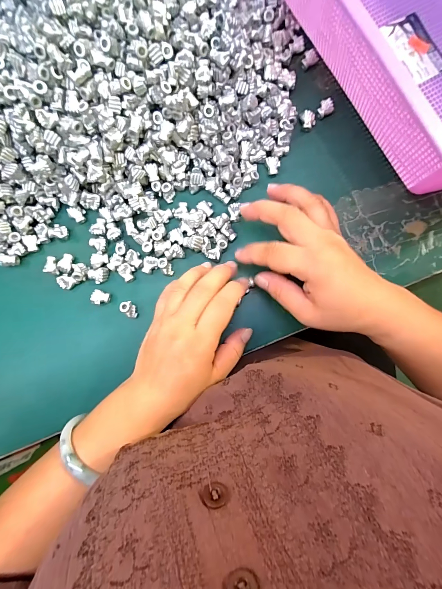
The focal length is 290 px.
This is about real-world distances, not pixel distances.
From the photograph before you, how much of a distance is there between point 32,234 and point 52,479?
0.220m

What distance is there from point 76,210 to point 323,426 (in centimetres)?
28.1

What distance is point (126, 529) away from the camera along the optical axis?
142mm

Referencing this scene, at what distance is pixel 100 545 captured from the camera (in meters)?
0.140

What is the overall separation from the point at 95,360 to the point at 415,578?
26.6cm

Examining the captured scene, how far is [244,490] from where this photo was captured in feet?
0.491

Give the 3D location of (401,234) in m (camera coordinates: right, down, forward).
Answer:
(0.176, -0.059, 0.279)

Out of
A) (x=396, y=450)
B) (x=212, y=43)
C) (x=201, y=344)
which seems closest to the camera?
(x=396, y=450)

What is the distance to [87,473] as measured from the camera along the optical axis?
0.700ft

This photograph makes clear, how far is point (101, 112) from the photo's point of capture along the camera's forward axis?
235mm

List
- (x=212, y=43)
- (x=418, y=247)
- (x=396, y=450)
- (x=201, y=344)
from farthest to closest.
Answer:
1. (x=418, y=247)
2. (x=212, y=43)
3. (x=201, y=344)
4. (x=396, y=450)

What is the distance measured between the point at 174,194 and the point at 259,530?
0.267 m

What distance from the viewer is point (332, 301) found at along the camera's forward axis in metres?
0.219

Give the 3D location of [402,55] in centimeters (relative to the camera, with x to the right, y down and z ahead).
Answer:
(17.9, -23.6, 28.3)

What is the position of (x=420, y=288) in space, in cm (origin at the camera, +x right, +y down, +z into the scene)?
(67.2, -2.1, 96.2)

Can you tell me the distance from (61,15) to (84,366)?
302 mm

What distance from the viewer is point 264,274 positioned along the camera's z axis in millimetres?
251

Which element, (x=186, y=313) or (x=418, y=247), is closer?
(x=186, y=313)

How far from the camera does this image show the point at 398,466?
0.455 ft

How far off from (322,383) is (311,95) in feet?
0.929

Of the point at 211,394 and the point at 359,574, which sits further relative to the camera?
the point at 211,394

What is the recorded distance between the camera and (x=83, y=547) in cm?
14.5
